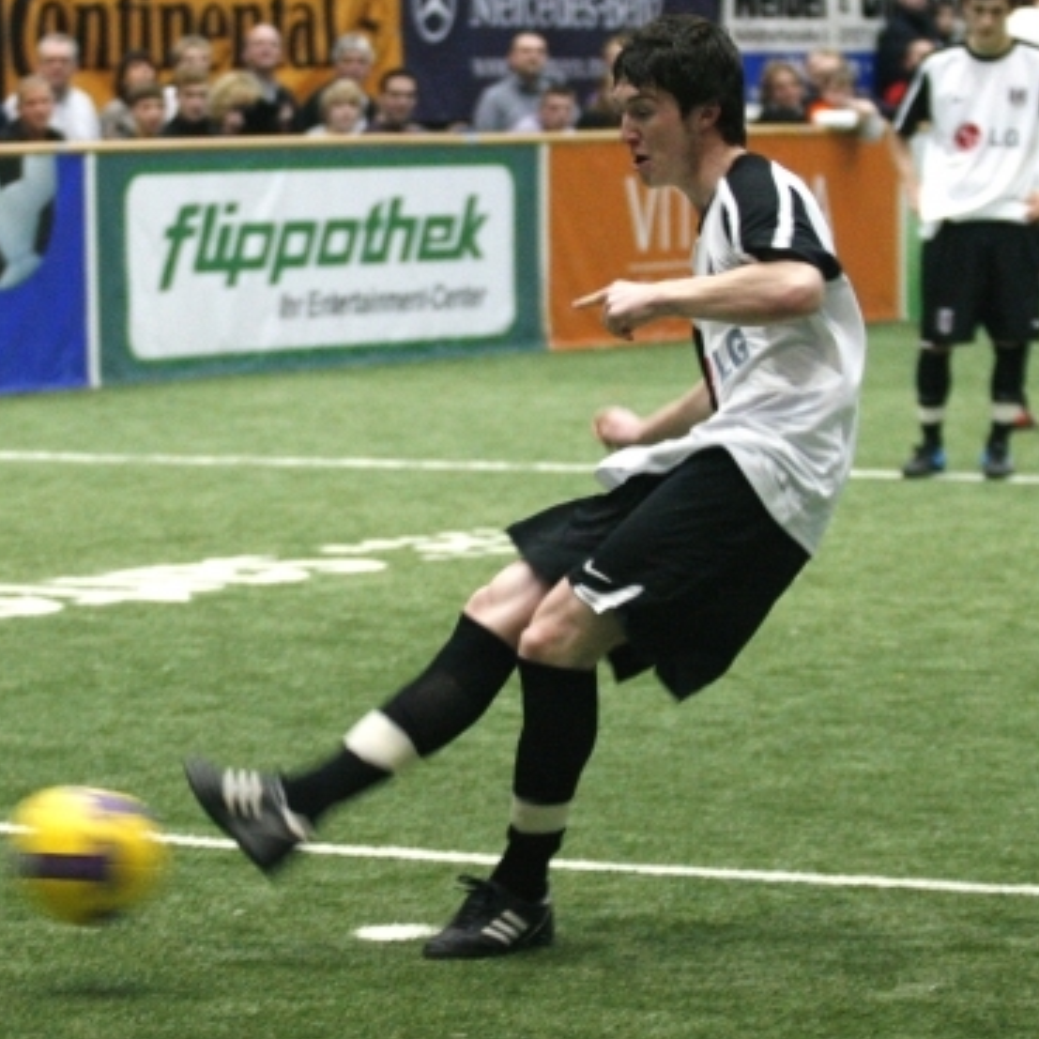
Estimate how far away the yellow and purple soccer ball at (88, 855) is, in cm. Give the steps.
Opposite edges: (13, 853), (165, 853)
True size ≈ 26.6 cm
Size in the image = 165 − 13 = 152 px
Focal length ≈ 3650 px
Distance from the camera = focal length × true size / size in the image = 3650 × 26.6 / 152 = 638.8 cm
